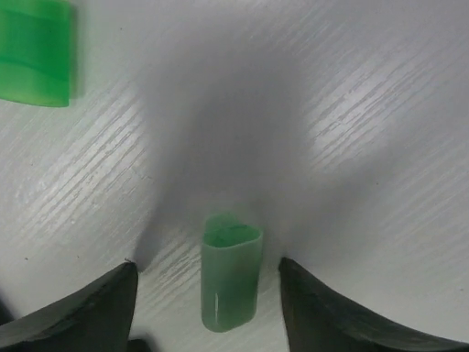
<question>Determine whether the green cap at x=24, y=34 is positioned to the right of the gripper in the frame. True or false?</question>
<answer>false</answer>
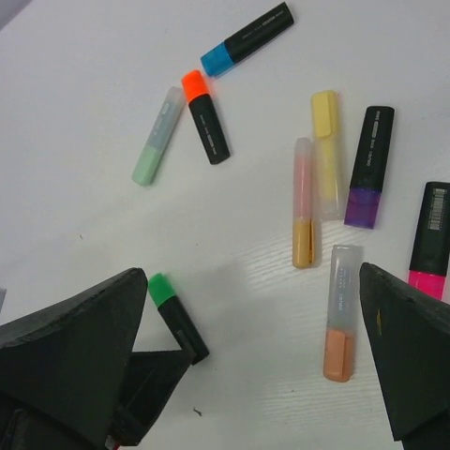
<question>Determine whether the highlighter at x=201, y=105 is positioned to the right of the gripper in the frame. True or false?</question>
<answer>false</answer>
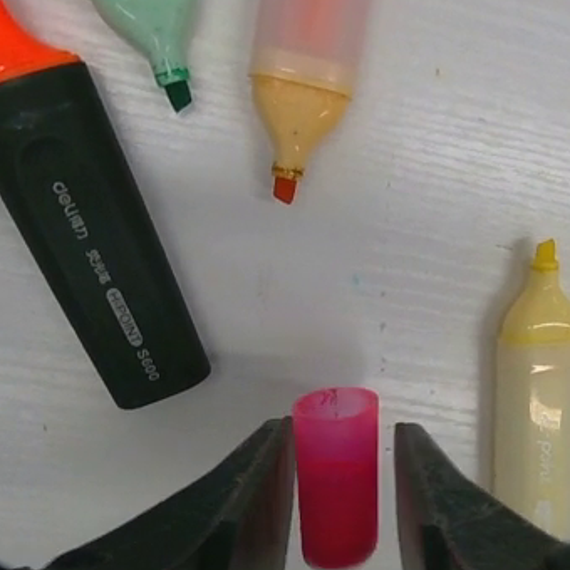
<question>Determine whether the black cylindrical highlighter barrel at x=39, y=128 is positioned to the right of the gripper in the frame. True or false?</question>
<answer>false</answer>
